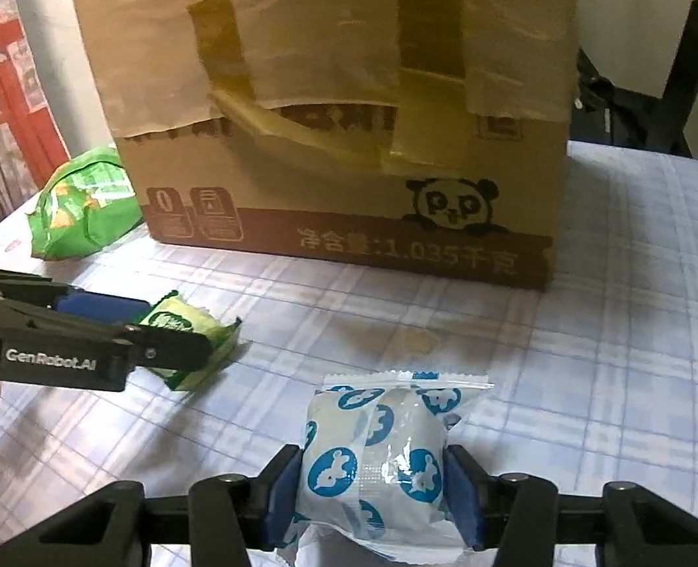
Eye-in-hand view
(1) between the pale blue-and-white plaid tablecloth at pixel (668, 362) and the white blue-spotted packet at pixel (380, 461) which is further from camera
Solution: That would be the pale blue-and-white plaid tablecloth.
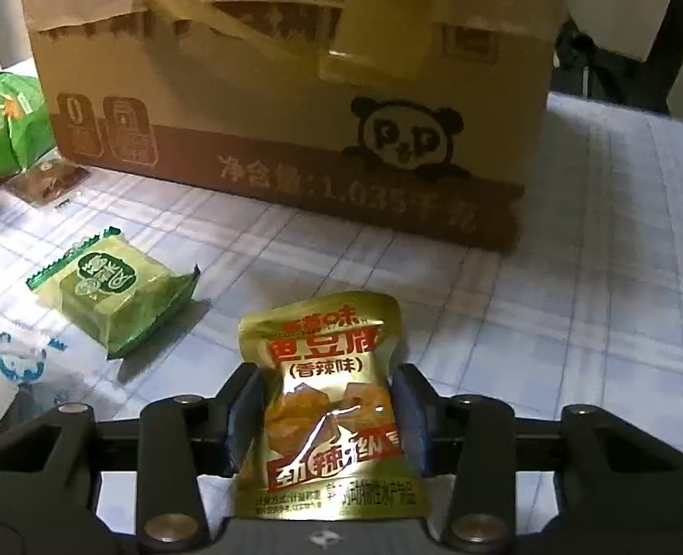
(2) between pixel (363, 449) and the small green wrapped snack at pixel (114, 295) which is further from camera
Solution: That would be the small green wrapped snack at pixel (114, 295).
